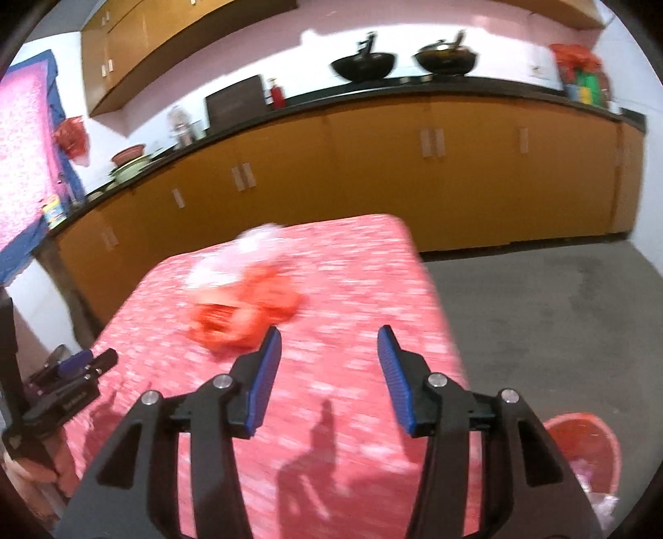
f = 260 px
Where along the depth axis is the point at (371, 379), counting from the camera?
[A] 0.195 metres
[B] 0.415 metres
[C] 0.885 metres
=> [A]
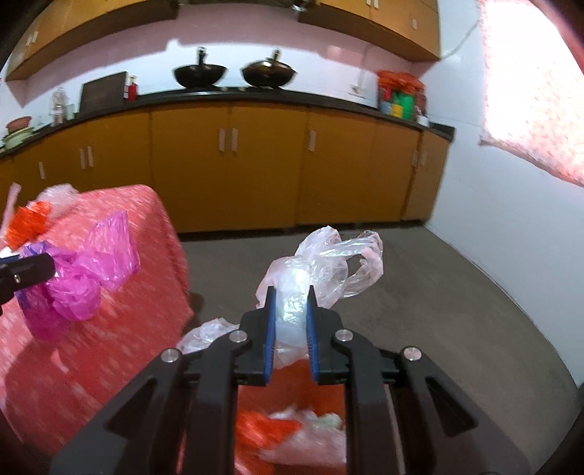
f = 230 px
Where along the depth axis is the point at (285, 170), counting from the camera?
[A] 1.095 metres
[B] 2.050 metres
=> [A]
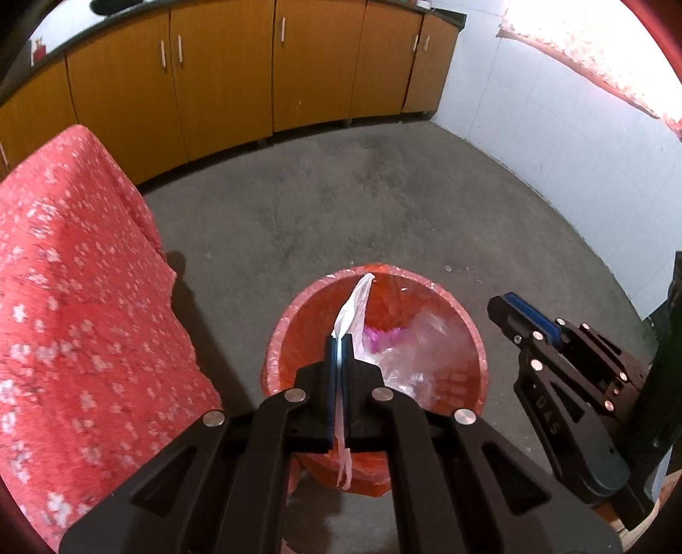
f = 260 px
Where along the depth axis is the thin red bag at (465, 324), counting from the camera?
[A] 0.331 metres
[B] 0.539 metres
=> [A]
